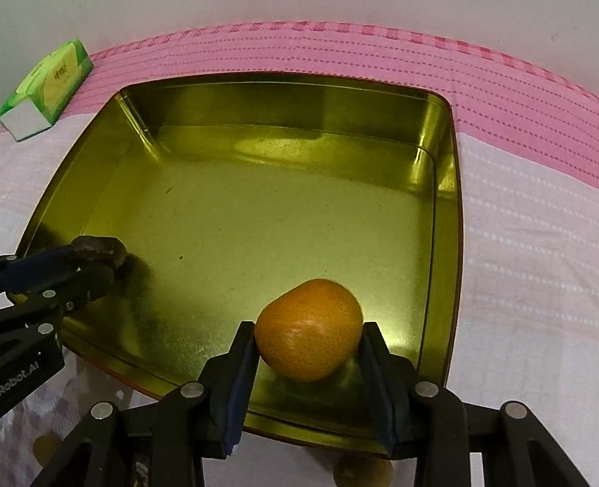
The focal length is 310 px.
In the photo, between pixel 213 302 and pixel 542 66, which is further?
pixel 542 66

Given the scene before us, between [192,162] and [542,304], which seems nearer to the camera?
[542,304]

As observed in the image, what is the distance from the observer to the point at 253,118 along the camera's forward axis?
8.13 inches

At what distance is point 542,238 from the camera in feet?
0.51

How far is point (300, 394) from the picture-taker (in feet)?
0.45

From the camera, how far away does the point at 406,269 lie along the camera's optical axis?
0.515 ft

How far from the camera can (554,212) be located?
0.16 m

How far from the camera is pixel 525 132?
0.636 feet

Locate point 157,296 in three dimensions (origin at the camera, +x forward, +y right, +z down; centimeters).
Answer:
(16.7, -8.3, 3.1)

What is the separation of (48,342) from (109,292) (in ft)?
0.31

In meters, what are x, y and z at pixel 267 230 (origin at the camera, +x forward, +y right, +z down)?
(0.177, -0.018, -0.008)

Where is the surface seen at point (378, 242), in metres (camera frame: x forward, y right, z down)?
(0.166, 0.043, 0.000)

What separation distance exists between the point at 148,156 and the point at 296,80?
13.1cm

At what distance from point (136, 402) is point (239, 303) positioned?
0.09 m

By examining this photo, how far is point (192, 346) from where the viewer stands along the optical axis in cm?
15.2

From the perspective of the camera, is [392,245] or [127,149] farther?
[127,149]

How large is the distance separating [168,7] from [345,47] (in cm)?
24.8

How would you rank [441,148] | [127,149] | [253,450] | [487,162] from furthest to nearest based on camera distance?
[127,149] > [487,162] > [441,148] > [253,450]

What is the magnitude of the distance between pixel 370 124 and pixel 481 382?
0.16 m

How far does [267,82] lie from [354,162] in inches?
2.95

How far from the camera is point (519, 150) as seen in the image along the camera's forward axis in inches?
7.30

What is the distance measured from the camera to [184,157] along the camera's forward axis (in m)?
0.21

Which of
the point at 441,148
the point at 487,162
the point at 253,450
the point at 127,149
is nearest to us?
the point at 253,450
